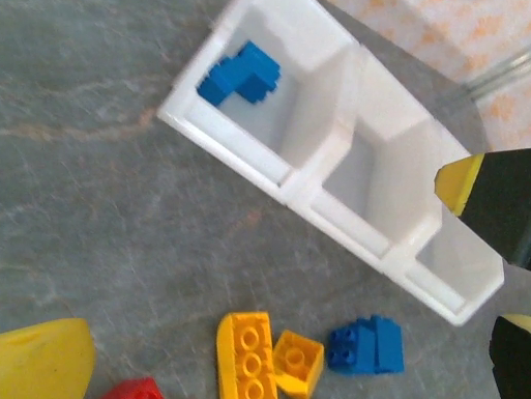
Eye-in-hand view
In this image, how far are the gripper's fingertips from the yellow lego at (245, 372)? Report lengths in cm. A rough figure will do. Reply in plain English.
The straight-line distance between the gripper tips and the yellow lego at (245, 372) is 18cm.
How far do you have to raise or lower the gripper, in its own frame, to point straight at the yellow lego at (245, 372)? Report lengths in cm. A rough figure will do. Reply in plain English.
In the gripper's own frame, the vertical correction needed to align with the yellow lego at (245, 372) is 14cm down.
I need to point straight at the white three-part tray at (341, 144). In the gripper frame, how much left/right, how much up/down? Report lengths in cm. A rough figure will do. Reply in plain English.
Aligning the claw with the white three-part tray at (341, 144) in the end effector's frame takes 4cm to the right and 4cm down.
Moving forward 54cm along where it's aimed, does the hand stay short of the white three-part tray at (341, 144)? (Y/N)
N
